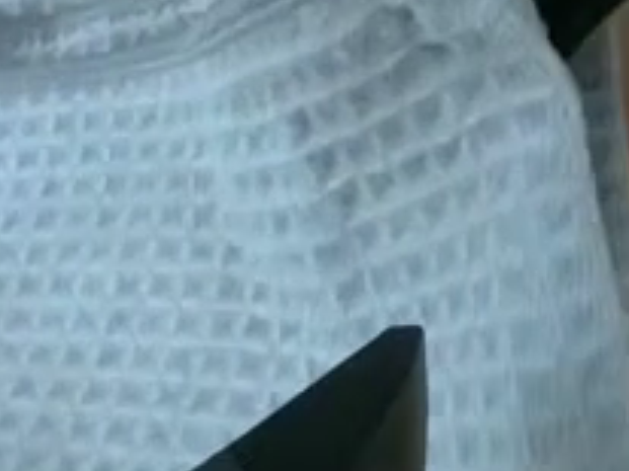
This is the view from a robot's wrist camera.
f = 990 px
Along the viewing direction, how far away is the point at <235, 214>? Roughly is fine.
19 cm
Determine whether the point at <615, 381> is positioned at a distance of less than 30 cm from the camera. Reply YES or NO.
YES
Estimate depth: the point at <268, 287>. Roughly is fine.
18 cm
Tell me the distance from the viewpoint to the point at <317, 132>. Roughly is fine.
17 cm
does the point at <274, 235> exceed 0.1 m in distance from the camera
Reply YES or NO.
YES
